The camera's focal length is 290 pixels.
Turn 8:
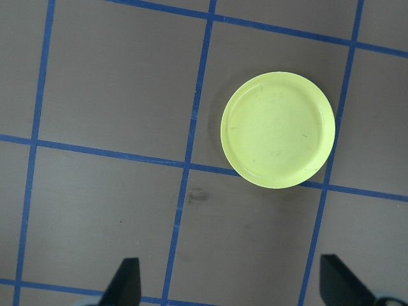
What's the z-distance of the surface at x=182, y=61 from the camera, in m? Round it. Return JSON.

{"estimate_m": 0.46}

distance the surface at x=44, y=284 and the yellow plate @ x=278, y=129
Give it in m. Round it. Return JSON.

{"estimate_m": 0.46}

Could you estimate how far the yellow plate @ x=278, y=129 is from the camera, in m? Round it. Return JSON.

{"estimate_m": 0.48}

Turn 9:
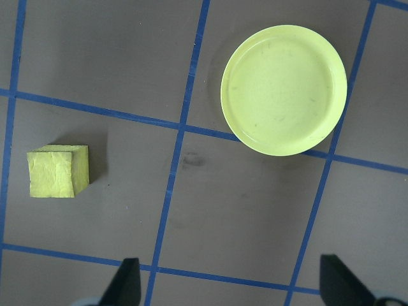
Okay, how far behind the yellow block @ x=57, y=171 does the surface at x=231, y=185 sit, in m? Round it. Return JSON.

{"estimate_m": 0.08}

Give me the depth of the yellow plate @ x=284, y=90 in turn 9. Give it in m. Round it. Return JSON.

{"estimate_m": 0.43}

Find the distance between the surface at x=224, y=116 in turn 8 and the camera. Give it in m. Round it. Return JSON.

{"estimate_m": 0.46}

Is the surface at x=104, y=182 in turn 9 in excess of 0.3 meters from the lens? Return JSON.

{"estimate": true}

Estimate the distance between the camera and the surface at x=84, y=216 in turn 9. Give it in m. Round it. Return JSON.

{"estimate_m": 0.46}

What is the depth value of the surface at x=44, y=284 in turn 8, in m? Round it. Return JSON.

{"estimate_m": 0.49}

